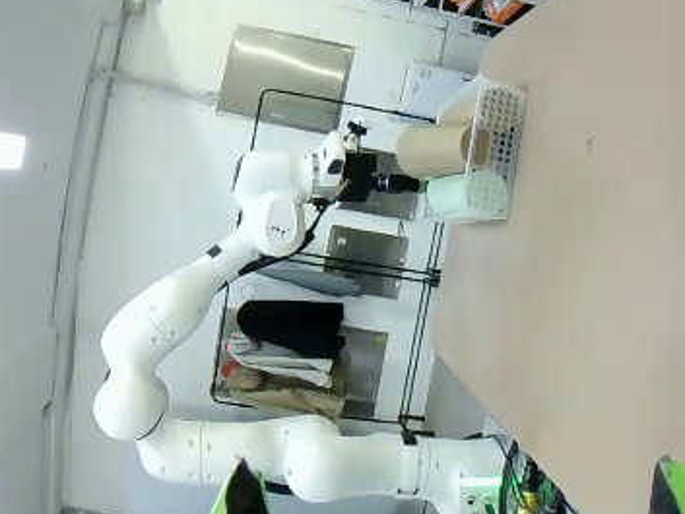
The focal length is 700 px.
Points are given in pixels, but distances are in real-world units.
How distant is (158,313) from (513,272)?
56.8 cm

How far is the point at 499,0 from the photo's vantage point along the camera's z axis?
11.098ft

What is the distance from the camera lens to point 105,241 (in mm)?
4286

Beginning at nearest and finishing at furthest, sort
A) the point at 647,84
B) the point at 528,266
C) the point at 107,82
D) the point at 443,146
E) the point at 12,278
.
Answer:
the point at 647,84
the point at 528,266
the point at 443,146
the point at 12,278
the point at 107,82

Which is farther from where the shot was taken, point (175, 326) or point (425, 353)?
point (425, 353)

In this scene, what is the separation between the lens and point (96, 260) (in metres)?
4.286

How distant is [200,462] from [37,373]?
3.084 meters

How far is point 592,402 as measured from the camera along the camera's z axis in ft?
2.060

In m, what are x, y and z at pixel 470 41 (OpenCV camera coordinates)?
(0.807, -1.407, 4.396)

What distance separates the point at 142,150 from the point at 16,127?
48.51 inches

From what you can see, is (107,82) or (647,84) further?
(107,82)

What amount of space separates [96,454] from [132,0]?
2.913 meters

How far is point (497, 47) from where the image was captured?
118.5cm

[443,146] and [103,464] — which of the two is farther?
[103,464]

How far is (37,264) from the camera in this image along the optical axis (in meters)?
3.705

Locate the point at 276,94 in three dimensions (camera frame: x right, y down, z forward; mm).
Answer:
(-426, -1011, 4328)

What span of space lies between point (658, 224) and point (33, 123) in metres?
3.341

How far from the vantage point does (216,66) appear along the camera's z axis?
14.128ft

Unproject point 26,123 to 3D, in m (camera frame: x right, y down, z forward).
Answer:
(-1.557, -0.644, 3.182)

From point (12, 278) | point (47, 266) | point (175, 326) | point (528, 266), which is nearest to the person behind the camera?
point (528, 266)

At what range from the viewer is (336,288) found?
4376 millimetres

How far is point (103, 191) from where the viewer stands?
427.6 cm

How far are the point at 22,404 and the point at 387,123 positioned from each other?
107.88 inches
